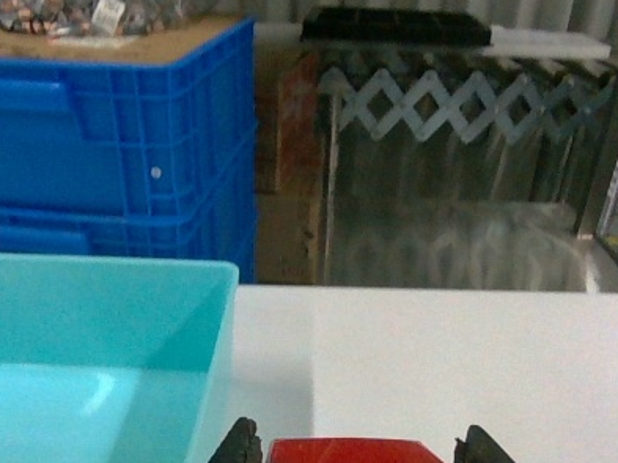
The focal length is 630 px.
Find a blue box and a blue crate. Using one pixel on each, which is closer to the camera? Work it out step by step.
Blue box: at (51, 389), depth ~ 50.7 cm
Blue crate: at (114, 140), depth ~ 64.1 cm
Comparison: 50.7 < 64.1
Closer to the camera: blue box
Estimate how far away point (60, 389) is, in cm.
50.7
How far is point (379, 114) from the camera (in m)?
1.541
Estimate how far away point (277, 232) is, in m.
1.127
